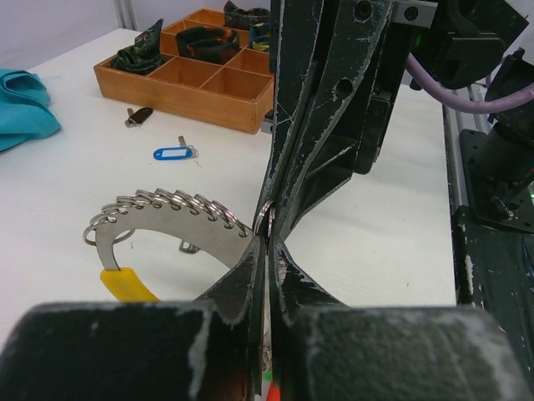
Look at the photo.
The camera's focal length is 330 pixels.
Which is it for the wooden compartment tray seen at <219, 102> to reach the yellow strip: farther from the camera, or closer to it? Closer
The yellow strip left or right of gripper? Left
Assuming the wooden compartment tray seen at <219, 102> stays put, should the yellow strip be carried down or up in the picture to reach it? Up
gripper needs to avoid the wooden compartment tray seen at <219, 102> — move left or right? Right
